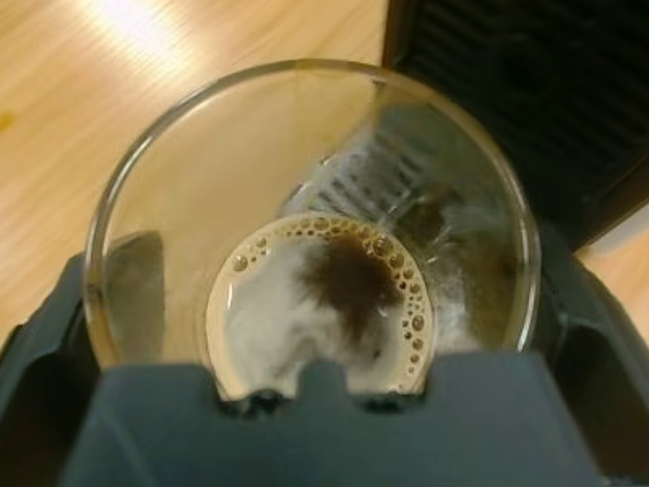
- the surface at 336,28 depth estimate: 23.2 cm.
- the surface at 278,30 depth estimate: 23.2 cm.
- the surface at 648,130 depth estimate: 10.9 cm.
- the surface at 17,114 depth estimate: 21.6 cm.
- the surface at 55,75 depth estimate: 22.4 cm.
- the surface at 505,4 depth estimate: 11.1 cm.
